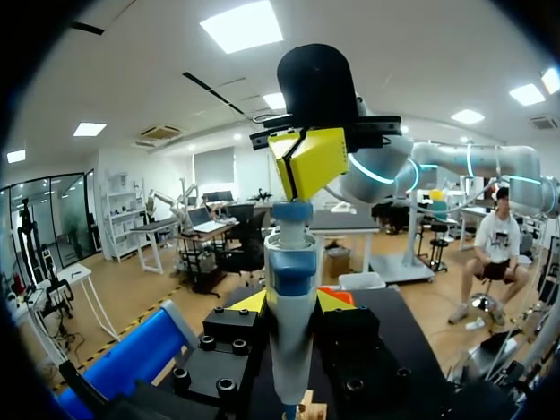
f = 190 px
range to the spot at (410, 105): 2.4 m
the spot at (401, 281) or the spot at (150, 106) farther away: the spot at (150, 106)
measured depth of the spot at (440, 244): 1.8 m
distance between the spot at (189, 304) and the spot at (150, 106): 2.8 m
camera-nearest of the spot at (251, 287) and the spot at (381, 210): the spot at (251, 287)
the spot at (189, 304) range from camera: 1.8 m
the spot at (251, 287) ↔ the spot at (401, 281) distance: 1.9 m
